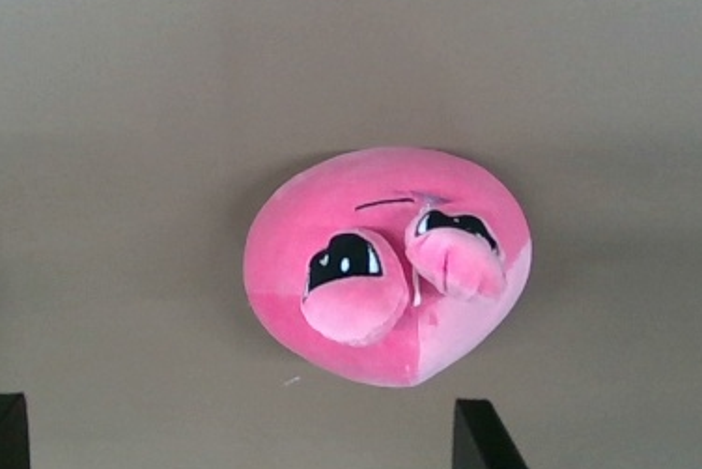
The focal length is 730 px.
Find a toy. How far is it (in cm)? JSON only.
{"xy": [389, 255], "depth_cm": 37.2}
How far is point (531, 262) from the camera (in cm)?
53.3
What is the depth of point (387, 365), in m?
0.40
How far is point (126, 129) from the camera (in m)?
0.54
